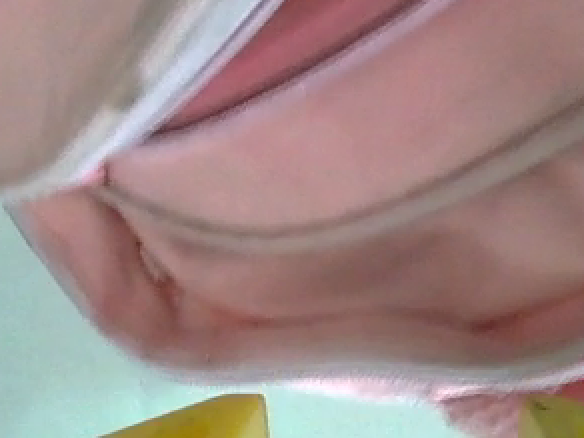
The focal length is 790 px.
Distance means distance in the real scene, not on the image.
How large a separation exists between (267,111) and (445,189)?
3.8cm

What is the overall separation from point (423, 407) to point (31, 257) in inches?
6.05

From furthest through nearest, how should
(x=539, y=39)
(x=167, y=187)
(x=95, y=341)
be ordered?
1. (x=95, y=341)
2. (x=167, y=187)
3. (x=539, y=39)

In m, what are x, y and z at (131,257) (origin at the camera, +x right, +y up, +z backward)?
(-0.038, -0.009, -0.195)

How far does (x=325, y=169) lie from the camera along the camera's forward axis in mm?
155

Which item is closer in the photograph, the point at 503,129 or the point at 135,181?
the point at 503,129

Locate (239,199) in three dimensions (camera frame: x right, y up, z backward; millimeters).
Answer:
(-11, 4, -166)

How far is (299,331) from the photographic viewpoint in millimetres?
169

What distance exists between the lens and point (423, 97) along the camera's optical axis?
5.51 inches

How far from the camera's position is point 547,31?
12.6cm

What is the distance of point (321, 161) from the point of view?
15.4 centimetres

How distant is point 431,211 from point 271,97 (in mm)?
38

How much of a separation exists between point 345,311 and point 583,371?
50 mm

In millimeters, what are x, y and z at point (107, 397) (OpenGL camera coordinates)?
(-67, -64, -301)

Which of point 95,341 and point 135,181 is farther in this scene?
point 95,341

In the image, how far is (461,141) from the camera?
140mm

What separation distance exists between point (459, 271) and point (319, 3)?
0.057 m

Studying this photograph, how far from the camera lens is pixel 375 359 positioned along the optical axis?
155 millimetres

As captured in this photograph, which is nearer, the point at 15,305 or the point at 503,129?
the point at 503,129

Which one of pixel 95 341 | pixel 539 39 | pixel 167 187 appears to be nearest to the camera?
pixel 539 39

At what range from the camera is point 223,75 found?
15.3 cm

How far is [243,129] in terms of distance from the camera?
0.158 m

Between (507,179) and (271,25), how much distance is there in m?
0.052
